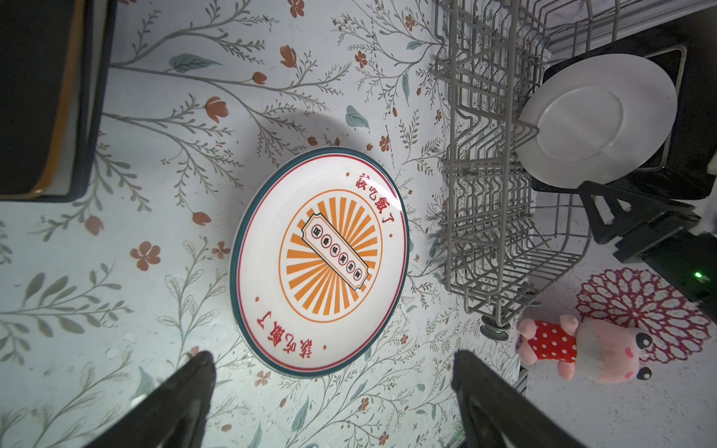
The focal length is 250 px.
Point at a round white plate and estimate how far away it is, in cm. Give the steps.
Location: (601, 111)
Edges: (568, 66), (623, 175)
Apparent size = √((623 - 568)² + (175 - 66)²) = 122 px
Real size ≈ 15.9 cm
Distance = focal length · real size / apparent size = 250 · 15.9 / 122 = 32.6 cm
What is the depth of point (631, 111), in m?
0.315
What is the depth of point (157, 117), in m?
0.156
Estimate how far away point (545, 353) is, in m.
0.533
